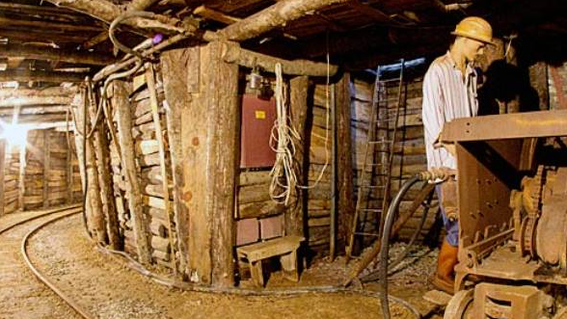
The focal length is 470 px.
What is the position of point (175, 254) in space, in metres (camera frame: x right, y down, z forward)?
(-1.45, 1.28, 6.31)

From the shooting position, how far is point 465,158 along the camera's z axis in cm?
340

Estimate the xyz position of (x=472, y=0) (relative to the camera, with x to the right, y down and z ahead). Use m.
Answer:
(1.96, -1.66, 5.03)

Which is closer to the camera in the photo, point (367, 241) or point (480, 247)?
point (480, 247)

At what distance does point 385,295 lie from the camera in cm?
378

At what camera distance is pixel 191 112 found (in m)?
5.94

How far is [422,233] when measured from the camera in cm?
776

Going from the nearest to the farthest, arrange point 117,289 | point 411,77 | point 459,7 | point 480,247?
1. point 480,247
2. point 459,7
3. point 117,289
4. point 411,77

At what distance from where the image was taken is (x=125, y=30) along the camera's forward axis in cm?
579

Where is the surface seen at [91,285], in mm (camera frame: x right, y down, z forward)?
(-2605, 1710, 6313)

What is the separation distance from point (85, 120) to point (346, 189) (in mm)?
5114

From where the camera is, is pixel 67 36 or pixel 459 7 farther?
pixel 67 36

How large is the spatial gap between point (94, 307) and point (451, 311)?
3926 mm

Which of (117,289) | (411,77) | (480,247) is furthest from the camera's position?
(411,77)

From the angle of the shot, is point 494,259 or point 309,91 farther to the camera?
point 309,91

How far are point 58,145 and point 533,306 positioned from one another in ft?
52.7

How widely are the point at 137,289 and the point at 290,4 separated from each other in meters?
3.99

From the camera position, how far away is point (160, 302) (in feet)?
17.9

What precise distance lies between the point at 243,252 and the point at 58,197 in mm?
12643

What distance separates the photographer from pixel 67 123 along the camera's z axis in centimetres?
1331

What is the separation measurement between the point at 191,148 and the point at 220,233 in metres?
1.12

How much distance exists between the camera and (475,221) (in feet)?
11.6

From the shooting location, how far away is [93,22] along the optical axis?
5702 millimetres
